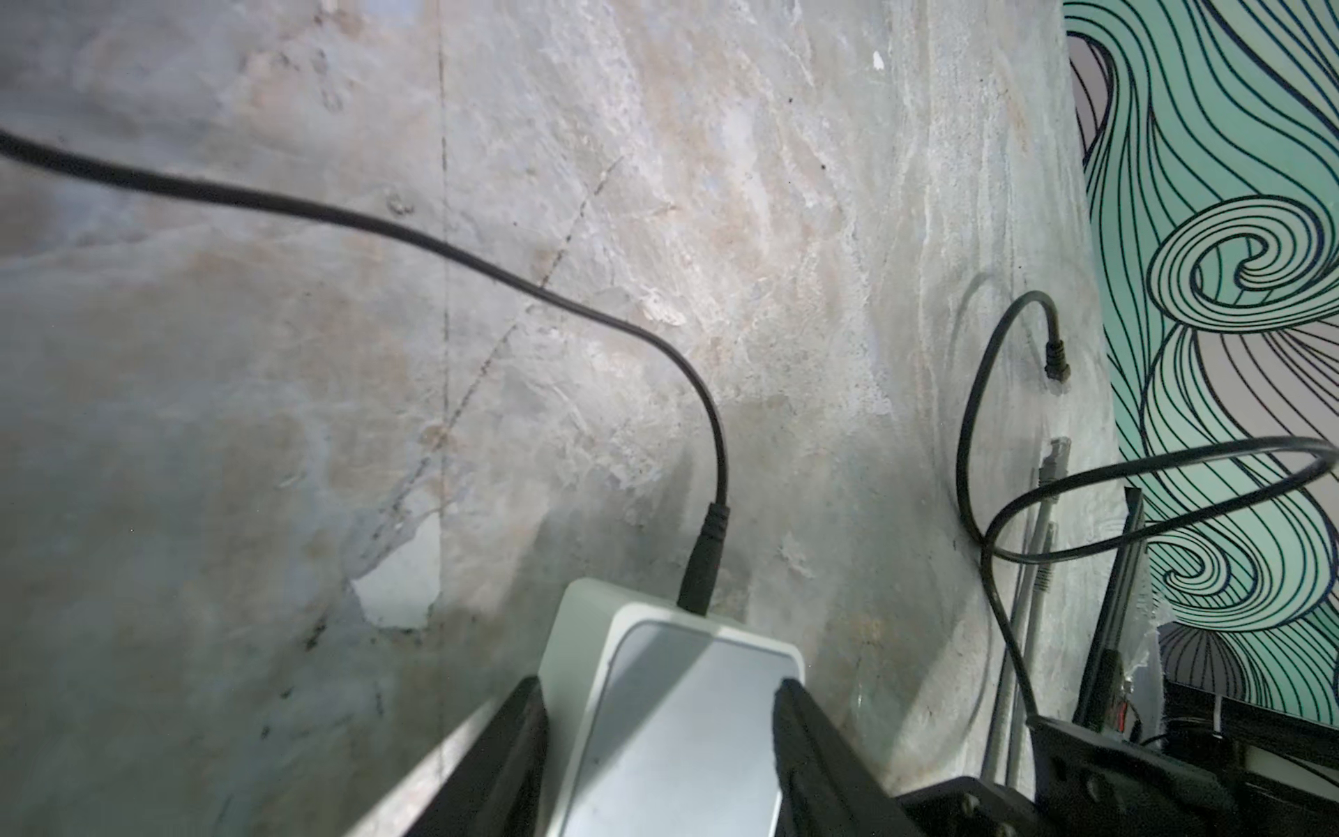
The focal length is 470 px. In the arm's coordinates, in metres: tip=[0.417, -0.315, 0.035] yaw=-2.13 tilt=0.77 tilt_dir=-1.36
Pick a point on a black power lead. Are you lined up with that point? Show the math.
Black power lead: at (118, 176)
Where the gripper would land, going straight down: (646, 695)
Offset right in the picture ≈ -0.081 m
Offset up in the picture ≈ 0.085 m
Picture right, in the arm's axes = (cos(yaw), sin(yaw)) = (cos(-2.13), sin(-2.13)) = (-0.531, -0.848)
Picture up, in the arm's axes = (-sin(yaw), cos(yaw)) = (0.848, -0.531)
Move = offset right × picture right + offset up × picture up = -0.081 × (-0.531, -0.848) + 0.085 × (0.848, -0.531) = (0.115, 0.024) m
Goal = tip + move = (0.417, -0.315) + (0.115, 0.024) = (0.532, -0.291) m
Length of the move = √(0.115² + 0.024²) = 0.117 m
Lined up (within 0.02 m)? 0.117 ≥ 0.02, so no
